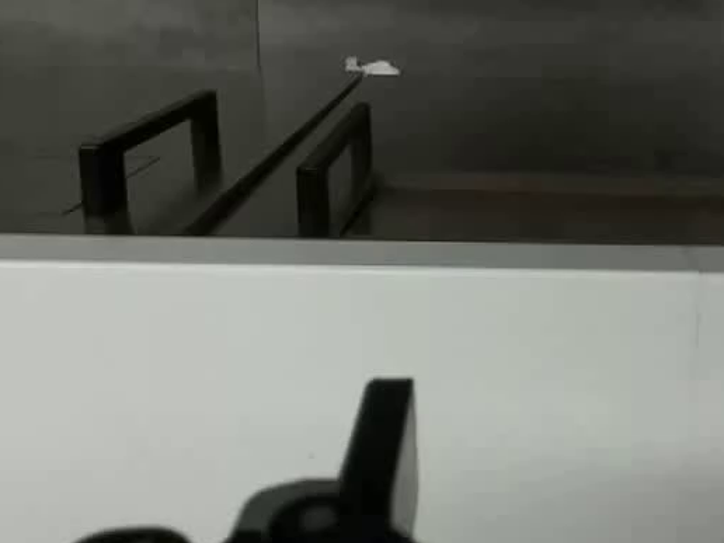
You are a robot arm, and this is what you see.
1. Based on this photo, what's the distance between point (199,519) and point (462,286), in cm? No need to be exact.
Somewhere around 15 centimeters.
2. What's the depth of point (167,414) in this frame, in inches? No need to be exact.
17 inches or so.
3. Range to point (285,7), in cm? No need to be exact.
I'd say 130 centimeters.
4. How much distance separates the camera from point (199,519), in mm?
Its depth is about 451 millimeters.
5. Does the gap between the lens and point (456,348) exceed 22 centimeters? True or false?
true
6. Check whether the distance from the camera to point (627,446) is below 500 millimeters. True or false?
true
